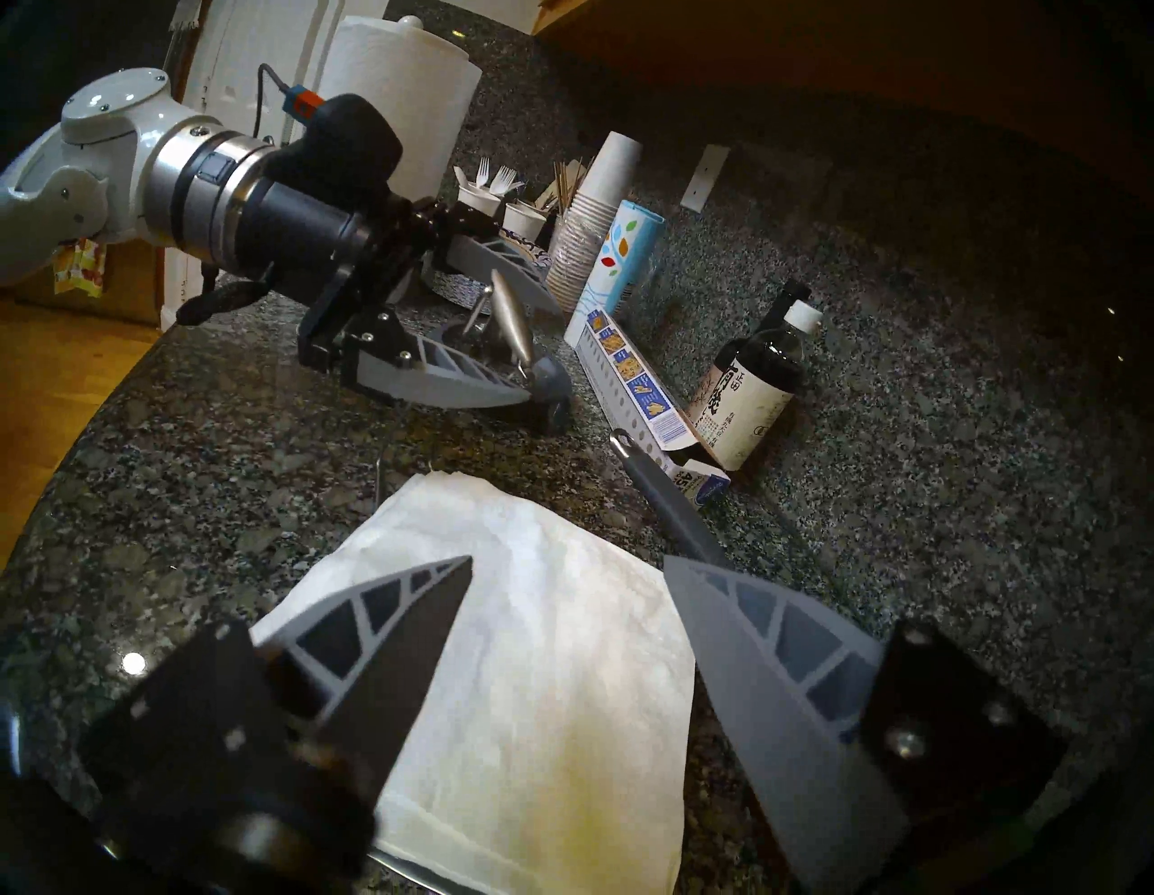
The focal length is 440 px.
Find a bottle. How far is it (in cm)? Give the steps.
Location: (763, 377)
Opposite edges: (731, 363), (788, 401)
Apparent span = √((788 − 731)² + (401 − 363)²) = 69 px
Actual span ≈ 6.5 cm
Depth = focal length × actual span / apparent span = 440 × 6.5 / 69 = 41.4 cm
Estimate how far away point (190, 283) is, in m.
1.488
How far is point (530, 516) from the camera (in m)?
0.255
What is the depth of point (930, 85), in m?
0.303
